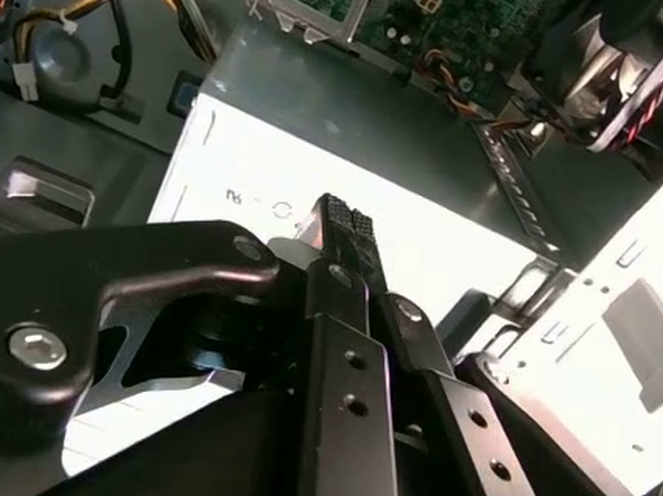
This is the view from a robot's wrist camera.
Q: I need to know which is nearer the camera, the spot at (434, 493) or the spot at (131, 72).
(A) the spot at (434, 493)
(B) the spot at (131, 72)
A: A
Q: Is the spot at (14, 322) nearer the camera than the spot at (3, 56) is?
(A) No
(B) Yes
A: B
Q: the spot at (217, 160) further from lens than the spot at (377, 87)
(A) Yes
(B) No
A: B
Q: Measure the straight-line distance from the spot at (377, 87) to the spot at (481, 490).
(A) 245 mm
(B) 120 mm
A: A
